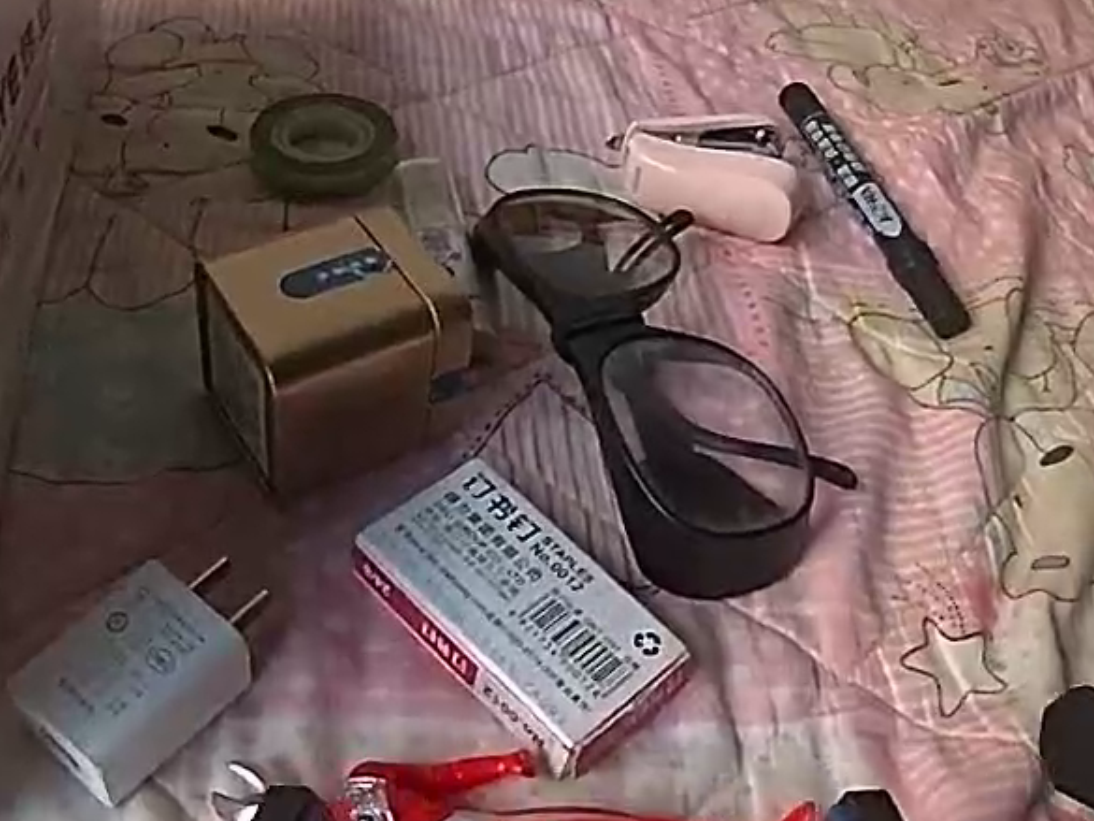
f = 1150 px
Which way would a fan aimed from the tape roll at the pink stapler push the air, left or right as seen by the camera?
right
Dragging both straight at the camera, does the white charger plug reach it before the tape roll?
yes
If the gripper is at the image centre, which way, right or left, must it move in the image to reach the gold box at (333, 354)?
left
If you traced a finger across the picture starting from its right side, would it hit the pink stapler after the white charger plug?
no
If this photo were flipped upside down, would the white charger plug appear above the pink stapler?
yes
